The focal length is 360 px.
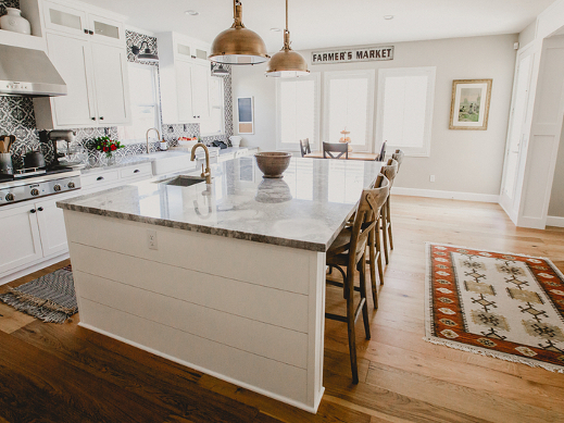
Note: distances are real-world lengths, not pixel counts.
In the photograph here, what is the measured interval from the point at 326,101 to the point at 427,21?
228cm

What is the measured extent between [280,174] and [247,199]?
2.46ft

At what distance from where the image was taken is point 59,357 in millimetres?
2189

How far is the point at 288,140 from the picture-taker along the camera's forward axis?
720 centimetres

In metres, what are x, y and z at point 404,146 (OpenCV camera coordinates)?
(2.19, -1.16, 6.40)

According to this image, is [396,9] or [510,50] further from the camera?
[510,50]

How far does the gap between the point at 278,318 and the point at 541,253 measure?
3456 mm

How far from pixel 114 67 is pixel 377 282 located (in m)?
3.88

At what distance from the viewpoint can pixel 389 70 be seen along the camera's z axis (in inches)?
244

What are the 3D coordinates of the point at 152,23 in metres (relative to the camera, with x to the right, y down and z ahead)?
(-1.70, -2.47, 4.71)

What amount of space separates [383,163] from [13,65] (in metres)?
3.62

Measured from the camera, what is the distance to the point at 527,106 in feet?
15.4

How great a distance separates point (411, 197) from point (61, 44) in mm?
5565

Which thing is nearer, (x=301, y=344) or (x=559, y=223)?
(x=301, y=344)

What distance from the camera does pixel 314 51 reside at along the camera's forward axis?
6.60m

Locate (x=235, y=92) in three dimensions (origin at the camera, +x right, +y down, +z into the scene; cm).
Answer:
(-96, -244, 739)

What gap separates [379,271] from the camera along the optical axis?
3.10 meters

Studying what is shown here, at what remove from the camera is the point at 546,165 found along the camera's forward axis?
175 inches

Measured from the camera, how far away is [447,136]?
6.11m

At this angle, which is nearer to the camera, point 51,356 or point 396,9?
point 51,356

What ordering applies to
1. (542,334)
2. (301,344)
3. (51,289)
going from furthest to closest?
(51,289), (542,334), (301,344)

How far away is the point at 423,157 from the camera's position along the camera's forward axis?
6328mm

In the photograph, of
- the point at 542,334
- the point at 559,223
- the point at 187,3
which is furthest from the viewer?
the point at 559,223
